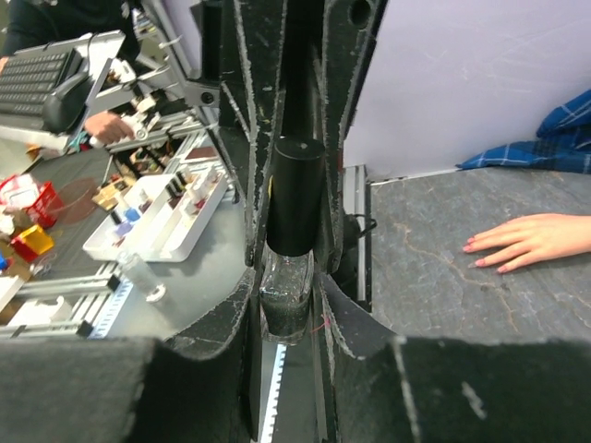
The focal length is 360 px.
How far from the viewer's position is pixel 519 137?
71.4 centimetres

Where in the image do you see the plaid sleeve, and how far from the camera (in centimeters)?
[554,138], 66.9 centimeters

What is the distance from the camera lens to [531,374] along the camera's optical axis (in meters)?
0.033

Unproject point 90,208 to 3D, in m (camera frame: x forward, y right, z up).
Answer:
(2.709, -1.533, 0.107)

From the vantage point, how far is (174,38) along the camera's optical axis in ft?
2.147

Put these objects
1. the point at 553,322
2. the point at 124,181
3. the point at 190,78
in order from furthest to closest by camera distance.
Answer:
the point at 124,181 > the point at 190,78 > the point at 553,322

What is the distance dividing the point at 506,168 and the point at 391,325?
15.61 inches

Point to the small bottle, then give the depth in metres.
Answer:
(293, 240), 0.114 metres

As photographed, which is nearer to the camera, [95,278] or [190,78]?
[190,78]

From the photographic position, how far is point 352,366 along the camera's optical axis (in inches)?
2.51

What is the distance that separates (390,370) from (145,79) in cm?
77.1

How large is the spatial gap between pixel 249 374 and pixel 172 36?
2.321 feet

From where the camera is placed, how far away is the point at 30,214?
266.7 cm

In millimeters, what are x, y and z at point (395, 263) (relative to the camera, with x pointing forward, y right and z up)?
(588, 166, -67)

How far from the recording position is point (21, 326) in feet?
2.282

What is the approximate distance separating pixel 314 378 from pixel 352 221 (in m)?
0.220

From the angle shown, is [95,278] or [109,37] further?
[95,278]

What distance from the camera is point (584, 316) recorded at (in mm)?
443

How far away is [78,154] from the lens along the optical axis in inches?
141.78
